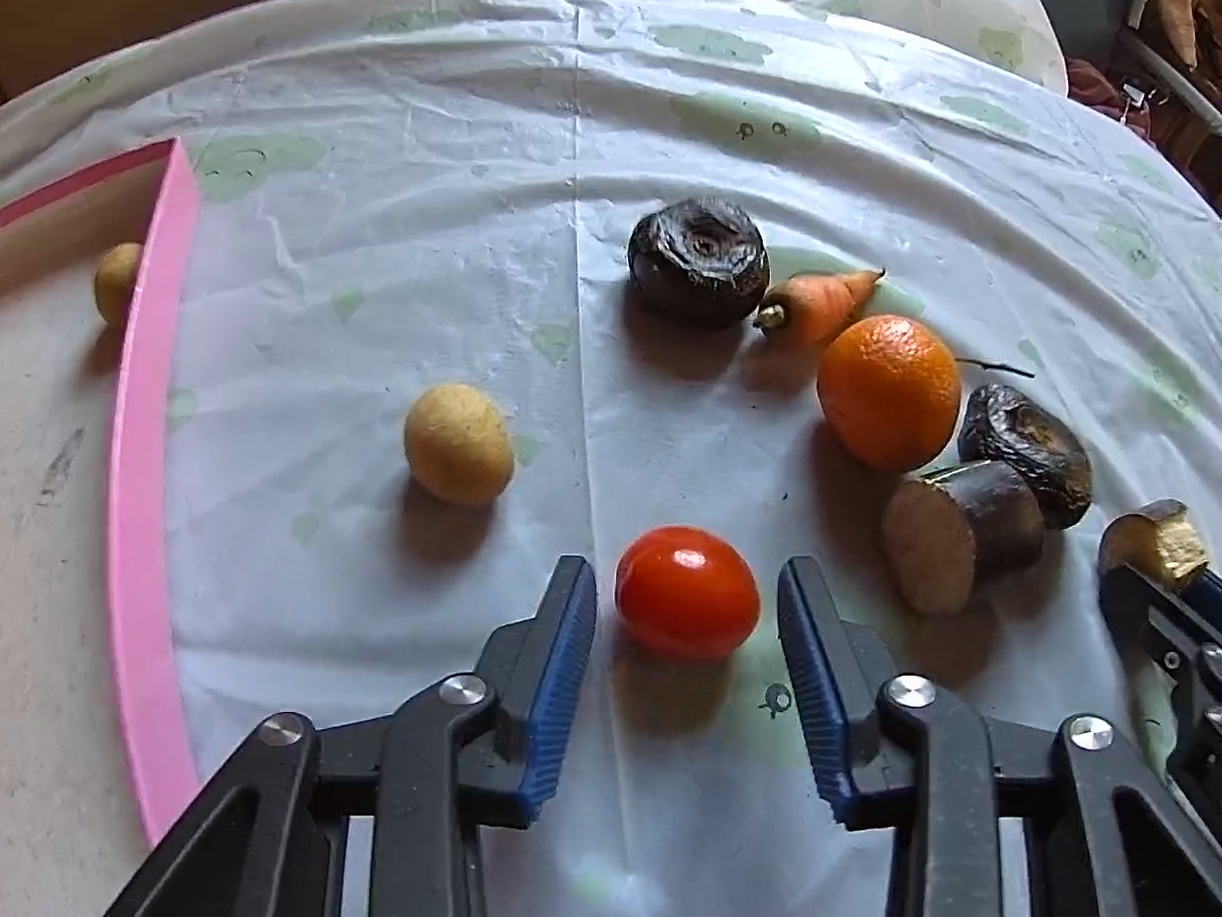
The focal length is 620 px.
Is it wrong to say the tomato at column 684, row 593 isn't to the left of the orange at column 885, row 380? yes
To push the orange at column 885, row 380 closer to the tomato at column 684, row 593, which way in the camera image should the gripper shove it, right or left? left
